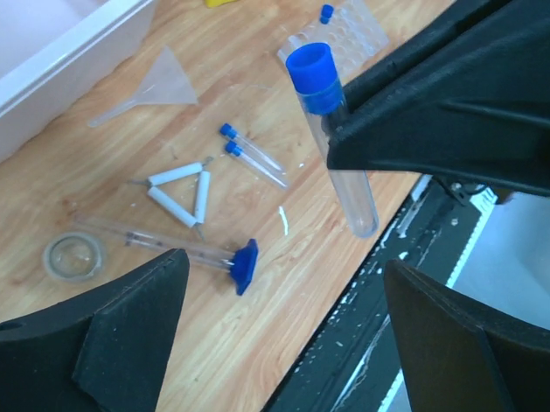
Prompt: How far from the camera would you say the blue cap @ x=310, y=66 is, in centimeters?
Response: 9.9

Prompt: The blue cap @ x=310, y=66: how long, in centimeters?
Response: 1.9

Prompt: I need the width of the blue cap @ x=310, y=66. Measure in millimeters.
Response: 12

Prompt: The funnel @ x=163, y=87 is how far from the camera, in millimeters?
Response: 384

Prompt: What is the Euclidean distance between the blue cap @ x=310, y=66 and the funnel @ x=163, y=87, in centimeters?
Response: 32.7

